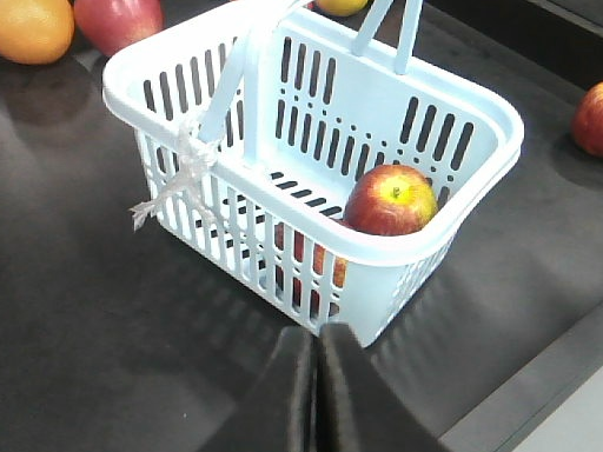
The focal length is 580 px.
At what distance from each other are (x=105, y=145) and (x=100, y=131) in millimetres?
24

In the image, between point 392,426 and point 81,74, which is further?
point 81,74

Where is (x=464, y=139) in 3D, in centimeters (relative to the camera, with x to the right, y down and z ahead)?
(12.9, -6.9, 46.2)

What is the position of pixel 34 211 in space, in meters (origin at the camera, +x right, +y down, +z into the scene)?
(-0.235, -0.013, 0.518)

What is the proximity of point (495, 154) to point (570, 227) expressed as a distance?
0.693 ft

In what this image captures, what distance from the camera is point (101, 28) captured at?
25.34 inches

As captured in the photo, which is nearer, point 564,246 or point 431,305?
point 431,305

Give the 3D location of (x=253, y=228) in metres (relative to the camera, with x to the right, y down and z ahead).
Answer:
(-0.034, 0.002, 0.403)

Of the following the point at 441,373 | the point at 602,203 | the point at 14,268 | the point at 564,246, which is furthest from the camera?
the point at 602,203

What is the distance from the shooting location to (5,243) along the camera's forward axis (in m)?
0.491

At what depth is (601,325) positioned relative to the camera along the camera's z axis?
0.391 metres

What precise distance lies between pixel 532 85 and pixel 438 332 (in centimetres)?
41.8

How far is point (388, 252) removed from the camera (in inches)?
12.64

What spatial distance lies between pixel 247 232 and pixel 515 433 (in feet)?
0.696

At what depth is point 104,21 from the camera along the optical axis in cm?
64.0

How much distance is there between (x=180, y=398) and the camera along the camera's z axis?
15.99 inches

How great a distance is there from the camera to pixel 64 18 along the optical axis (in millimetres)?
644

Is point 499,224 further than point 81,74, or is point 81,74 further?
point 81,74

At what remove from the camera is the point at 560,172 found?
1.998 feet

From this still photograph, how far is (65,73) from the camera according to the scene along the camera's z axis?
67.1 cm

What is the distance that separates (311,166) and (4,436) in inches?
13.12

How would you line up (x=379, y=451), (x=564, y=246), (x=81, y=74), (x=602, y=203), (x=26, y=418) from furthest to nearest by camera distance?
(x=81, y=74) → (x=602, y=203) → (x=564, y=246) → (x=26, y=418) → (x=379, y=451)

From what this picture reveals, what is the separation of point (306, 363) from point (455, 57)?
2.427 ft
